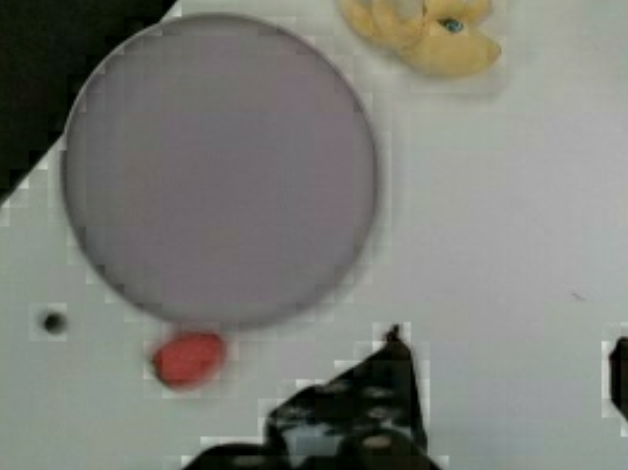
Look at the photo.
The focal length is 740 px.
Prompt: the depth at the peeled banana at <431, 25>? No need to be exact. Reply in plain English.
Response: The camera is 21 inches from the peeled banana at <431, 25>.

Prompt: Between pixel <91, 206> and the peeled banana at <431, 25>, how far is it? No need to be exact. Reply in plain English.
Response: 11 inches

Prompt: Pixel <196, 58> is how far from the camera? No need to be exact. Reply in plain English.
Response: Somewhere near 20 inches.

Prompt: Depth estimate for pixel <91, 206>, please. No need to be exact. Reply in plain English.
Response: Pixel <91, 206> sits about 20 inches away.

